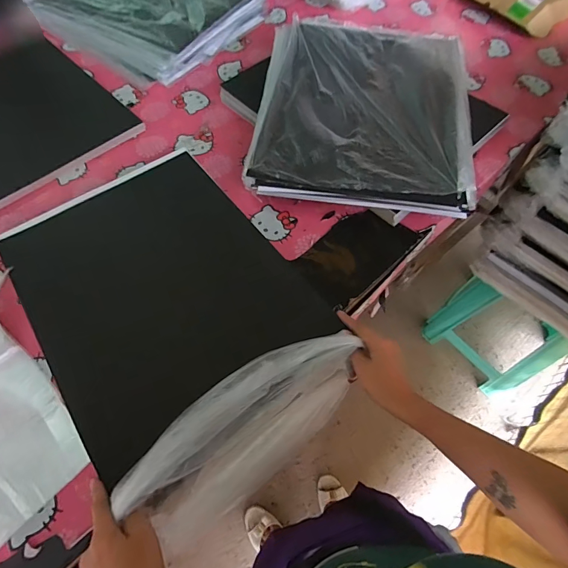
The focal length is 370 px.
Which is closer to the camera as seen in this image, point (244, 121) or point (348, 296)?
point (348, 296)

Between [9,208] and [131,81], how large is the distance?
1.402 feet

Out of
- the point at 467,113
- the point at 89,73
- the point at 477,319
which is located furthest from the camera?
the point at 477,319

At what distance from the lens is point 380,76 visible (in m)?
0.818

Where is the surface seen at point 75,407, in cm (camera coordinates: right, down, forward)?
(-28.5, 16.9, 50.4)

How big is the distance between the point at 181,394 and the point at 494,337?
4.805 feet

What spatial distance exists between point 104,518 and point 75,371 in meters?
0.212

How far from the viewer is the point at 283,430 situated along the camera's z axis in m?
0.477

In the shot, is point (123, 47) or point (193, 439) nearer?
point (193, 439)

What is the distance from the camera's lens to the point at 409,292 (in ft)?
5.511

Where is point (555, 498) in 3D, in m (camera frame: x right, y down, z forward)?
(0.269, 0.213, 0.366)

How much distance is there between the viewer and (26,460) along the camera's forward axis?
20.22 inches

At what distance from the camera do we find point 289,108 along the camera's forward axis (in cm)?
76.5

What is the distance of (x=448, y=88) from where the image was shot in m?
0.765

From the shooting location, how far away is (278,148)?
0.716m

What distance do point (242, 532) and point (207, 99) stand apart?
1.326m

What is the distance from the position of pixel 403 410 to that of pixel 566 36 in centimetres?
119.8

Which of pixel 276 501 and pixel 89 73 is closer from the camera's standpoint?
pixel 89 73

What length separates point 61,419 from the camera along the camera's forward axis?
548 millimetres

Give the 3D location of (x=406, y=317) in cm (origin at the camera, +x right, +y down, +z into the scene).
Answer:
(55.6, 15.2, 167.3)

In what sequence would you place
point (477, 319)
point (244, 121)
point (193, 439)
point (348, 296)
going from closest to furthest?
point (193, 439)
point (348, 296)
point (244, 121)
point (477, 319)

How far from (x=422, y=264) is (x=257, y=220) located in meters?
1.079

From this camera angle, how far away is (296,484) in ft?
4.270
